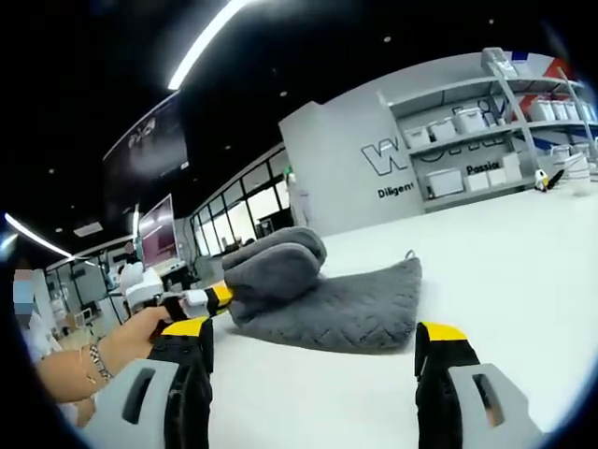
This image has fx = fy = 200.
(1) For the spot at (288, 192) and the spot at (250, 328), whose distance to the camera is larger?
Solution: Farther: the spot at (288, 192)
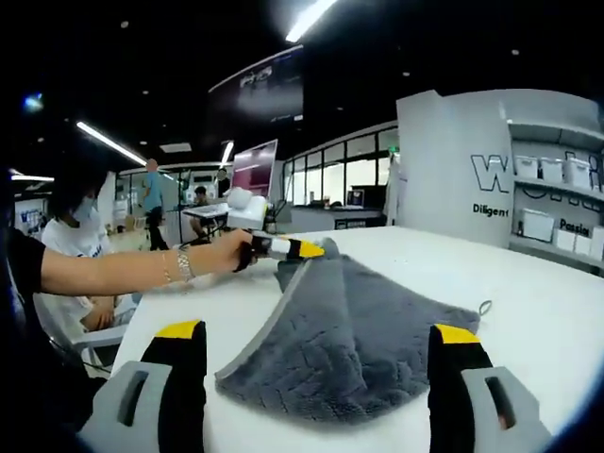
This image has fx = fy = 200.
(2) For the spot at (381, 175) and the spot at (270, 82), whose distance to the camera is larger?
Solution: Farther: the spot at (381, 175)
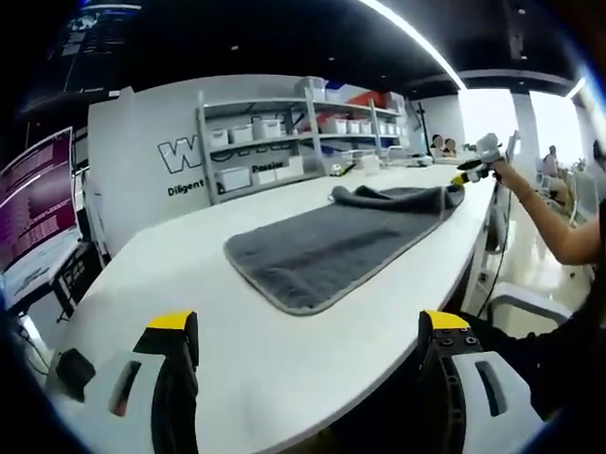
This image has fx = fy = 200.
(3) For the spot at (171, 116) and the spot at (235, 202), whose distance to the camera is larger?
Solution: Farther: the spot at (171, 116)
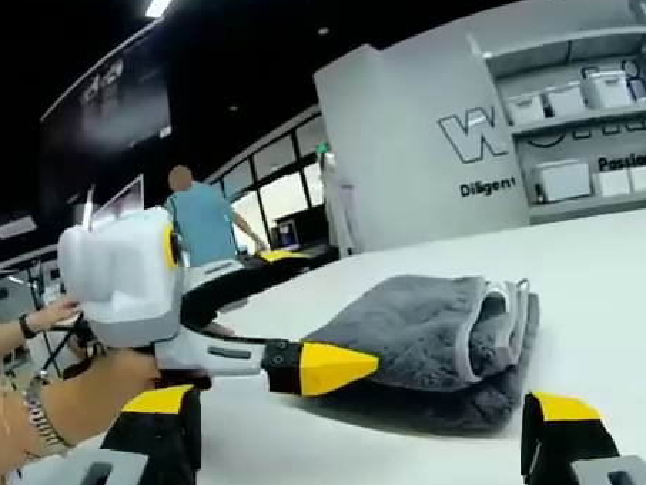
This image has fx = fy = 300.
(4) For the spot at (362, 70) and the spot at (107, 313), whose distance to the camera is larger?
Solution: Farther: the spot at (362, 70)
